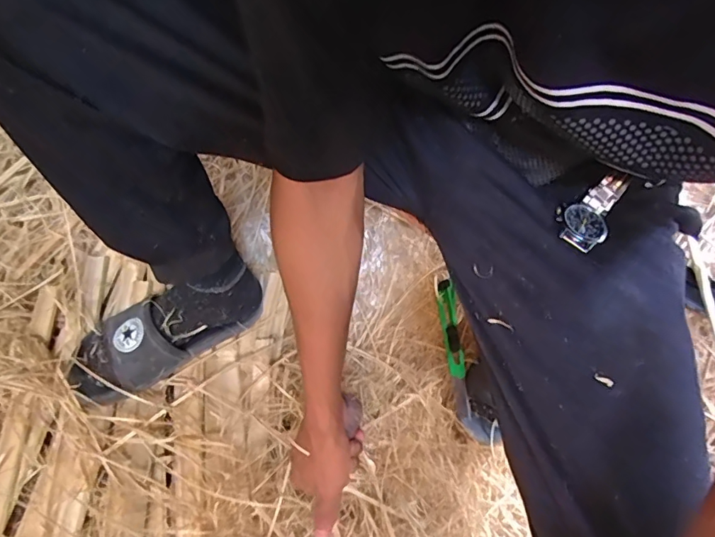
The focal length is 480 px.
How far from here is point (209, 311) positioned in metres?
0.604

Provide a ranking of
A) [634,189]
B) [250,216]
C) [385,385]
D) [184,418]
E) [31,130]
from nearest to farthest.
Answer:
[31,130], [634,189], [184,418], [385,385], [250,216]

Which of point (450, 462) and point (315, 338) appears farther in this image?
point (450, 462)

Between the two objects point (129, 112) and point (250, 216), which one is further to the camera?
point (250, 216)

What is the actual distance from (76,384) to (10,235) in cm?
27.3

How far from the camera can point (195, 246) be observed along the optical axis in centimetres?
52.3

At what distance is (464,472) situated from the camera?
0.659 m

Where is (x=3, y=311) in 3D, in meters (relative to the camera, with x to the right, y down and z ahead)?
(-0.460, 0.056, 0.619)

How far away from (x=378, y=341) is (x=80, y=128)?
48.0 centimetres

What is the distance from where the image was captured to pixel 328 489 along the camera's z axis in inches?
18.53

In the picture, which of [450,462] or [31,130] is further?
[450,462]

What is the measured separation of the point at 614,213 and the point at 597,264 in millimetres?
58

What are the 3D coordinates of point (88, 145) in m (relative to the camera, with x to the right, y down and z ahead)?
(-0.208, -0.095, 0.368)

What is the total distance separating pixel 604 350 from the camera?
353 millimetres

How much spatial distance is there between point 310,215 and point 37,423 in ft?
1.592

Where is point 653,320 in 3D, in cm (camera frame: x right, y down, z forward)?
(22.7, 4.0, 36.7)

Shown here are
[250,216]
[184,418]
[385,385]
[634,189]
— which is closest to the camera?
[634,189]

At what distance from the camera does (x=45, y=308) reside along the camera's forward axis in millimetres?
643

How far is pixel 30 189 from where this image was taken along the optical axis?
0.716 metres

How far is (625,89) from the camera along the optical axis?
0.269 meters

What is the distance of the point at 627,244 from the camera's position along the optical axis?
392 mm

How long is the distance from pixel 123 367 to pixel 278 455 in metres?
0.225

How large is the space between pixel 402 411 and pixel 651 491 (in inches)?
14.71
